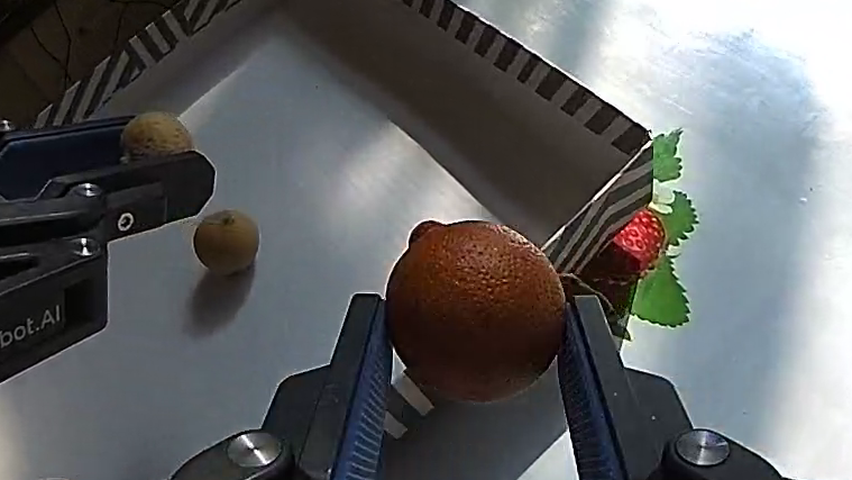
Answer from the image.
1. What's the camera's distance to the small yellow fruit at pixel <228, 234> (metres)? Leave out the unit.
0.243
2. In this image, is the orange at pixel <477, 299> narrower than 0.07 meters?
yes
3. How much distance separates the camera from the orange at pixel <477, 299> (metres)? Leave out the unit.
0.109
